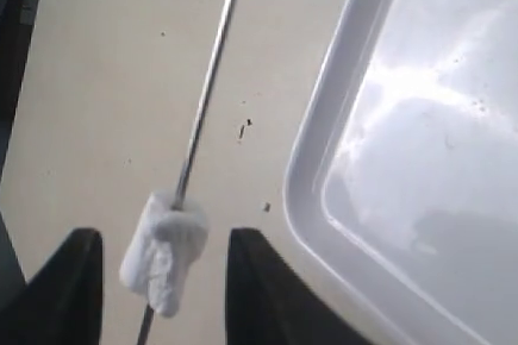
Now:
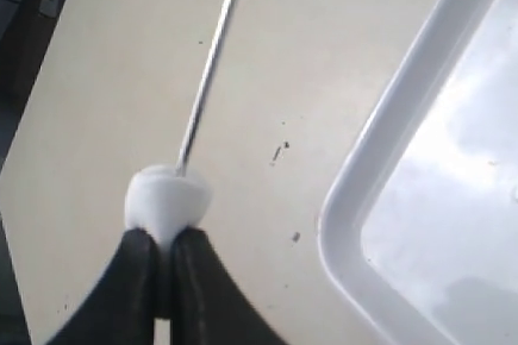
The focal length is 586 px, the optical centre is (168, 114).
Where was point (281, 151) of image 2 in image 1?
[245, 129]
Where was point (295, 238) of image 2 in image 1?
[267, 208]
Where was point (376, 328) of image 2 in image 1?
[341, 282]
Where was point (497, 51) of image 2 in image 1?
[417, 9]
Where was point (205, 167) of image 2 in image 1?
[181, 153]
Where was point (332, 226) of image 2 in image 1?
[295, 193]
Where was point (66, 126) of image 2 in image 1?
[53, 132]
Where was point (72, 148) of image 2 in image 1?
[61, 152]
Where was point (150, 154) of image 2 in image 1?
[132, 148]
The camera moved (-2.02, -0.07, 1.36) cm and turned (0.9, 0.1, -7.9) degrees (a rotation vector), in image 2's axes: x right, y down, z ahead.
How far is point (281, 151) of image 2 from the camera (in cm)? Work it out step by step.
Match in image 1: (245, 129)
Lens distortion: small
Without the rotation = (245, 129) rotated by (-0.9, -0.1, 7.9) degrees = (241, 149)
Parallax in x = 241 - 281 = -40 px
Pixels from centre = 241 - 168 = 73 px
Depth = (focal length * move right - pixels from centre * move ahead) / parallax = (586 * (-2.02) - 73 * 1.36) / (-40) = (-1183.72 - 99.28) / (-40) = -1283 / (-40) = 32.1 cm
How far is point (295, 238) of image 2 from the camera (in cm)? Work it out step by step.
Match in image 1: (267, 208)
Lens distortion: small
Without the rotation = (267, 208) rotated by (-0.9, -0.1, 7.9) degrees = (252, 230)
Parallax in x = 252 - 295 = -43 px
Pixels from centre = 252 - 168 = 84 px
Depth = (focal length * move right - pixels from centre * move ahead) / parallax = (586 * (-2.02) - 84 * 1.36) / (-43) = (-1183.72 - 114.24) / (-43) = -1297.96 / (-43) = 30.2 cm
